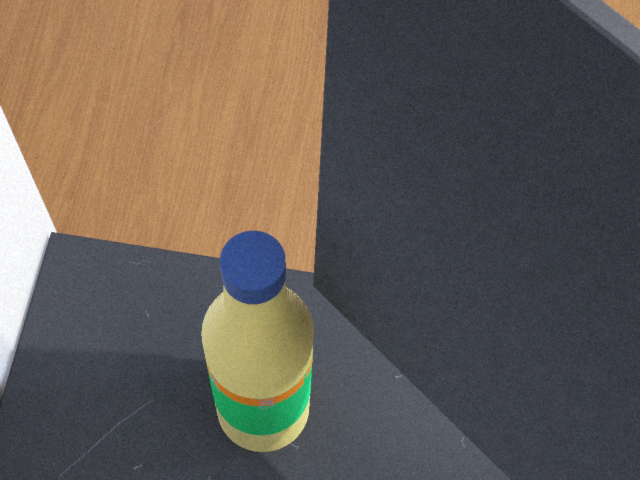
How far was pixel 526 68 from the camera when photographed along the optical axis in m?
0.30

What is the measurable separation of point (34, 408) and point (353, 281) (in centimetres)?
27.6

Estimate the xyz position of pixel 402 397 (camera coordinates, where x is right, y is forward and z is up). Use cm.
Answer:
(5.4, 70.2, -10.3)

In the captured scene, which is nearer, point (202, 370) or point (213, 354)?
point (213, 354)

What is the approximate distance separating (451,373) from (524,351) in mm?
85

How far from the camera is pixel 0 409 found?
69.1 cm

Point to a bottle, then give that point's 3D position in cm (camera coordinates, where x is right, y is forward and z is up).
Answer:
[258, 346], at (-3.1, 53.7, -5.3)

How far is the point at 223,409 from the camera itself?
0.63 metres

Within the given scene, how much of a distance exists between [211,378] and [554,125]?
33.9cm

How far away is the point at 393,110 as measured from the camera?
0.38 meters

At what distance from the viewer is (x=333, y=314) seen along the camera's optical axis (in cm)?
72.6

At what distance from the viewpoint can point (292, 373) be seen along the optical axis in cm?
56.2

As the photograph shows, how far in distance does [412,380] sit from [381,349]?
23 mm

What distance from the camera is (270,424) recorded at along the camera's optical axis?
2.060 feet

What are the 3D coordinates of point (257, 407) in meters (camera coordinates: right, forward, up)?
(-0.035, 0.595, -0.093)

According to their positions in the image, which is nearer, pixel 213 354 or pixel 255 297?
pixel 255 297

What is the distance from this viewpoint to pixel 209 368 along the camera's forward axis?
0.58 meters

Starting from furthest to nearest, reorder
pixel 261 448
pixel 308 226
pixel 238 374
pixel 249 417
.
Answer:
pixel 308 226 → pixel 261 448 → pixel 249 417 → pixel 238 374
